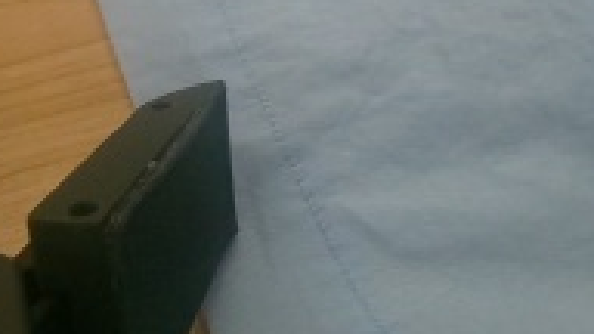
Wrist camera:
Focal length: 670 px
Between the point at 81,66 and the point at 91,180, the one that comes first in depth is the point at 91,180.
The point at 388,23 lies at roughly 11.9 cm from the camera.
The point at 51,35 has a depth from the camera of 12.9 cm.
